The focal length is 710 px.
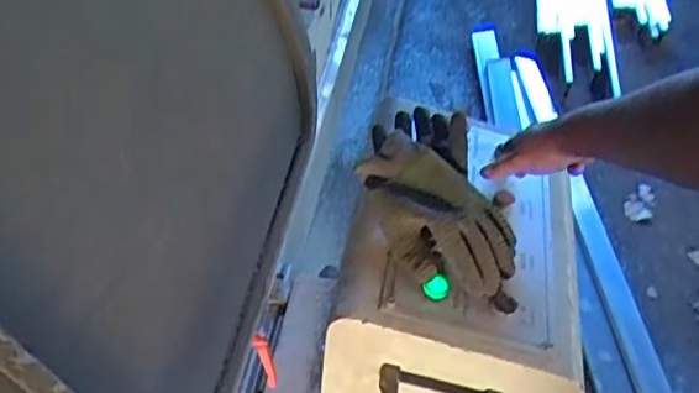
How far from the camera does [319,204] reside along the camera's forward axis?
1825mm

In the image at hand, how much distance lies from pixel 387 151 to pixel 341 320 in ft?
0.77

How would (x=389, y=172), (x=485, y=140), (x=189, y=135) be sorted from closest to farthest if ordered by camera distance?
(x=189, y=135) → (x=389, y=172) → (x=485, y=140)

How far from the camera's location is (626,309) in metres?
1.77

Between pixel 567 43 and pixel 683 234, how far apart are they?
1060 millimetres

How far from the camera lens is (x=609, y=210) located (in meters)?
2.08

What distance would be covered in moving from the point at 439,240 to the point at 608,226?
1372mm

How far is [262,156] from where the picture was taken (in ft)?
2.65

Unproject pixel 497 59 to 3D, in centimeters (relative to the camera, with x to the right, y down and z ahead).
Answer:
(56.7, -52.4, 272.5)

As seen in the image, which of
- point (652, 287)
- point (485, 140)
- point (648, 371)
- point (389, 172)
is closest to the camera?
point (389, 172)

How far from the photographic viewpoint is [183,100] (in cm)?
54.7

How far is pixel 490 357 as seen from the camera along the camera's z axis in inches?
29.72

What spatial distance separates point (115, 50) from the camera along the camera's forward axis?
1.477ft

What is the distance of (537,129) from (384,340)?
29.8cm

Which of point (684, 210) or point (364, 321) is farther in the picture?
point (684, 210)

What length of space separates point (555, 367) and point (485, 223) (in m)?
0.18

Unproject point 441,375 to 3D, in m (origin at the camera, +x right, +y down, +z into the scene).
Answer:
(0.101, 0.196, 0.780)

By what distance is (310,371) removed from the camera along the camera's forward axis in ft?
3.88

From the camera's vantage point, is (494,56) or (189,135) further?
(494,56)

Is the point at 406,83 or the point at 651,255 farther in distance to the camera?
the point at 406,83

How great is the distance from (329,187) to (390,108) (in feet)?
2.81

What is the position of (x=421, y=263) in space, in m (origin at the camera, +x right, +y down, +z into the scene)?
(0.080, 0.075, 0.786)

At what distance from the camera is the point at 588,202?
2150mm
